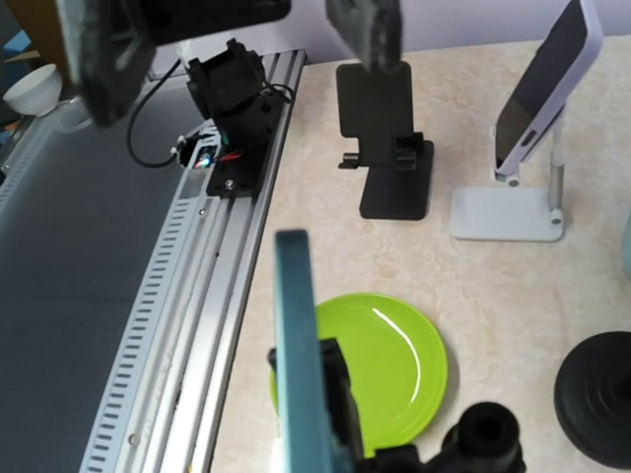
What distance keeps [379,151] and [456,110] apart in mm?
205

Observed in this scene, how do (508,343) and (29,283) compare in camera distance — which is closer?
(508,343)

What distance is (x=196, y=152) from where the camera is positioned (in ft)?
2.252

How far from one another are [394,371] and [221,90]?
0.352 meters

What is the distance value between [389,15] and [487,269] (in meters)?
0.402

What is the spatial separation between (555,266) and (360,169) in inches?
9.68

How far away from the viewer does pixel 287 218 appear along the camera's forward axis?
564 millimetres

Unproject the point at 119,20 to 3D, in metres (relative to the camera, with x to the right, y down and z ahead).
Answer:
(-0.057, -0.065, 0.138)

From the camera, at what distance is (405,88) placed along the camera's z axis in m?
0.422

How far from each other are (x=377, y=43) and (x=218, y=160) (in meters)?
0.559

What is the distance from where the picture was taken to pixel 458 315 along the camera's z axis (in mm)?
438

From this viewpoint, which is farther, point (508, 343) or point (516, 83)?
point (516, 83)

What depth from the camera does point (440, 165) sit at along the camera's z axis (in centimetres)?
55.5

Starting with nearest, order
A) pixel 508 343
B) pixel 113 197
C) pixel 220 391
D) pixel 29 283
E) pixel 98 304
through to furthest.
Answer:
pixel 508 343
pixel 220 391
pixel 98 304
pixel 29 283
pixel 113 197

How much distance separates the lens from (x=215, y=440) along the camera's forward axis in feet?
1.403

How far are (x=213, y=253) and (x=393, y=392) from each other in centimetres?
26.0

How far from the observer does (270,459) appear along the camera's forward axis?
0.400m

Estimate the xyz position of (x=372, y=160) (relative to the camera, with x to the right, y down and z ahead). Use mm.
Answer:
(57, -72, 464)

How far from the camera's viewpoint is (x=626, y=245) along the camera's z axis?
389 mm

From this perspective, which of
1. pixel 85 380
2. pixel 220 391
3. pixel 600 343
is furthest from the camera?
pixel 85 380

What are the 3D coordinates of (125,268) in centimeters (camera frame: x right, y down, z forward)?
(-22.0, 3.8, 57.7)

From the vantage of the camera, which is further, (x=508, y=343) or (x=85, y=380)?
(x=85, y=380)

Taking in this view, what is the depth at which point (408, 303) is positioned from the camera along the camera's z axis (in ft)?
1.505
